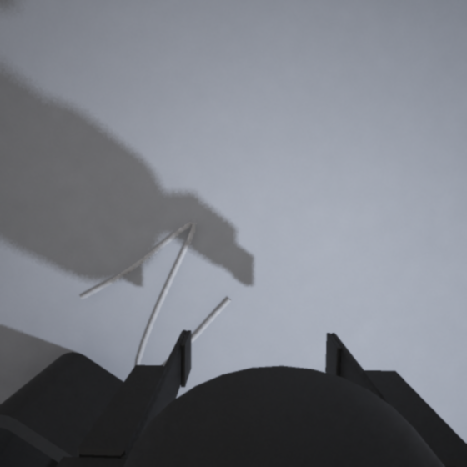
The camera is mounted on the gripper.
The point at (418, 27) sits 272 mm from the gripper's fingertips.
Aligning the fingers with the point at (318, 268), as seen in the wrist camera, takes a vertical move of 32 mm up.
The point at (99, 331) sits 150 mm from the gripper's fingertips.
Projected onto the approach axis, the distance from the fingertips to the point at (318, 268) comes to 79 mm.
